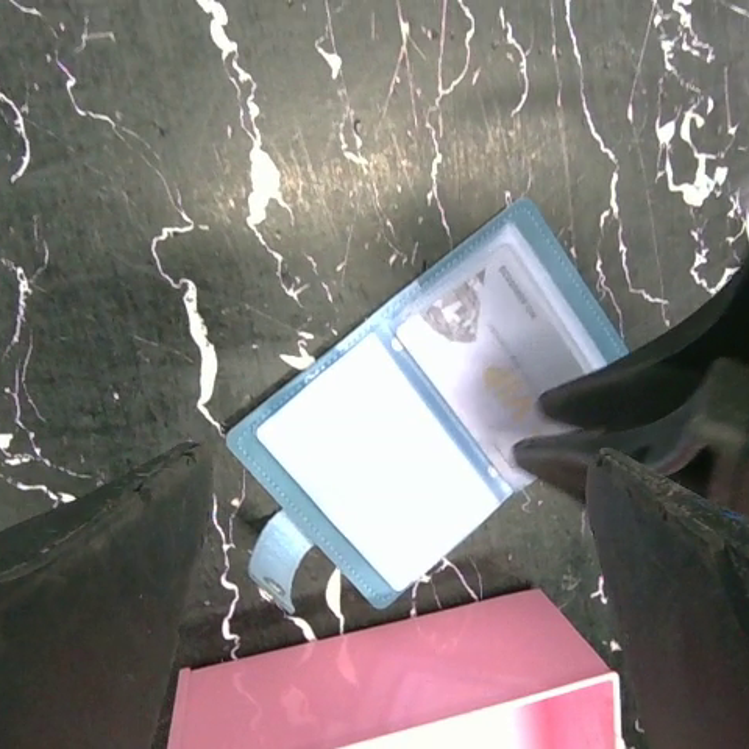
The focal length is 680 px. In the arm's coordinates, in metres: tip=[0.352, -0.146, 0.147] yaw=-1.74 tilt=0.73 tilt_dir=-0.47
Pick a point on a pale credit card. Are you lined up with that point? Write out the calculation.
Pale credit card: at (484, 351)
Where the gripper would land if lowered straight down: (319, 365)
Gap right in the picture ≈ 0.069 m
Gap up in the picture ≈ 0.004 m
Picture right, in the arm's axes = (cos(yaw), sin(yaw)) = (cos(-1.74), sin(-1.74)) = (-0.168, -0.986)
Picture up, in the arm's axes = (-sin(yaw), cos(yaw)) = (0.986, -0.168)
Move = gap right * picture right + gap up * picture up = 0.069 * (-0.168, -0.986) + 0.004 * (0.986, -0.168) = (-0.008, -0.069) m
Target = tip + move = (0.352, -0.146) + (-0.008, -0.069) = (0.344, -0.215) m
Distance to move = sqrt((-0.008)^2 + (-0.069)^2) = 0.069 m
Lined up (within 0.02 m)? 0.069 >= 0.02, so no
